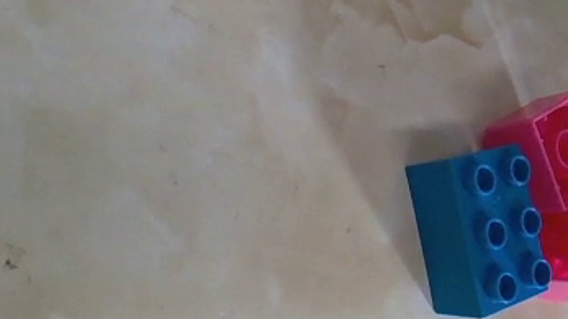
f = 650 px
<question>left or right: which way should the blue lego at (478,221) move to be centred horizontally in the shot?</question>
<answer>left</answer>
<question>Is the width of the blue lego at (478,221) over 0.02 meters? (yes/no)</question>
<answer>yes</answer>
